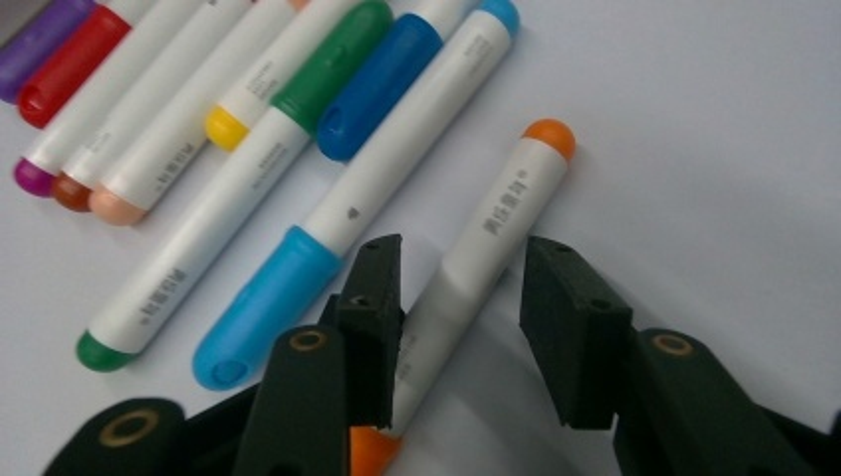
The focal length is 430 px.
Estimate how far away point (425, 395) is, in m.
0.11
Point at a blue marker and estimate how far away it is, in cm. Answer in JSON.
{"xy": [425, 26], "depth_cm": 12.3}
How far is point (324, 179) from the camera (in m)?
0.13
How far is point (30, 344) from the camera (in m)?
0.13
